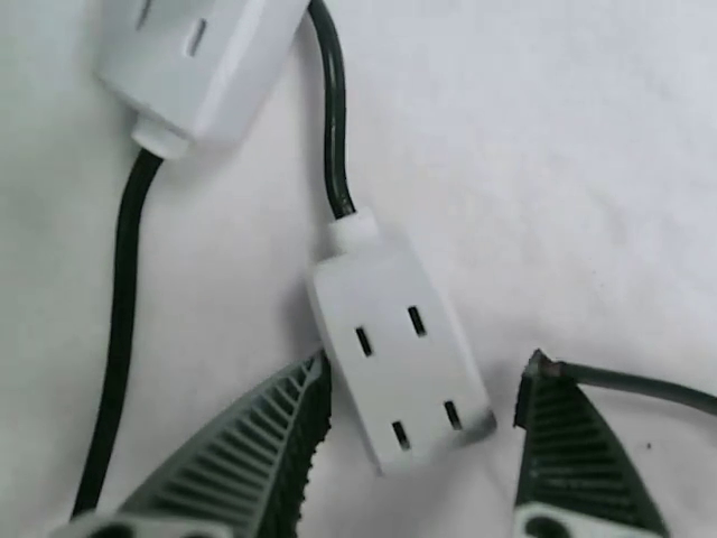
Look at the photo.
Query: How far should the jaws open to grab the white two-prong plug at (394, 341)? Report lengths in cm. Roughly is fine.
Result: 3 cm, roughly.
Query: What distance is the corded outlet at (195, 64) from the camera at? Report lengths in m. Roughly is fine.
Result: It's about 0.09 m away.
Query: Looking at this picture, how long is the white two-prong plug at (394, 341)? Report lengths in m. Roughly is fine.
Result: Around 0.06 m long.
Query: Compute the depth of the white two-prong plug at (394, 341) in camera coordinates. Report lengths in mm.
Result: Roughly 112 mm.
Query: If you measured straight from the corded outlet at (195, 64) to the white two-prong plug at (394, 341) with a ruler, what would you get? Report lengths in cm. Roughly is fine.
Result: About 7 cm apart.
